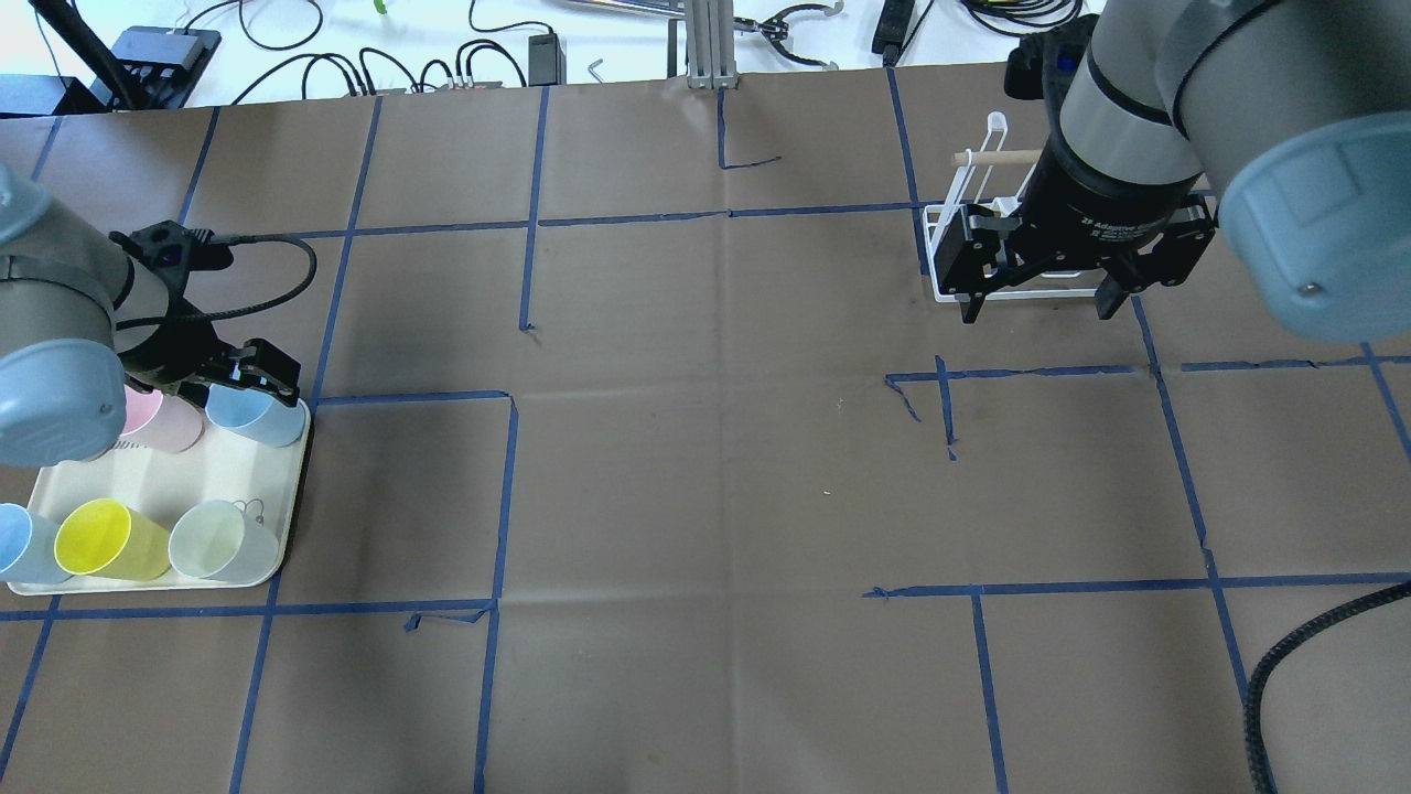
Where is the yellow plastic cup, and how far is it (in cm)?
(99, 537), 80.7 cm
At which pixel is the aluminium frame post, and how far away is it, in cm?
(710, 60), 102.7 cm
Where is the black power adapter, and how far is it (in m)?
(546, 58), 1.208 m
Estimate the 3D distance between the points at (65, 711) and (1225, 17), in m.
1.067
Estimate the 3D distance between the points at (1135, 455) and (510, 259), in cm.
76.3
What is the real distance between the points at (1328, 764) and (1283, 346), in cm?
43.2
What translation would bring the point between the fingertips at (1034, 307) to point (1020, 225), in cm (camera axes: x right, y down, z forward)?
-4.5, -3.8, -8.7
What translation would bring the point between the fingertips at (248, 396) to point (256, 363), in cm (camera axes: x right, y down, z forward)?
6.4, -2.8, -9.7
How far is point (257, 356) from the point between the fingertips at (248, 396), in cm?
12.0
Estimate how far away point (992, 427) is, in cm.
84.7
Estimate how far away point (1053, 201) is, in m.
0.407
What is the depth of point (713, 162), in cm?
101.8
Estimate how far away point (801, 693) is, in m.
0.740
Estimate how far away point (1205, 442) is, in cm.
82.7
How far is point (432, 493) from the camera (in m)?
0.854
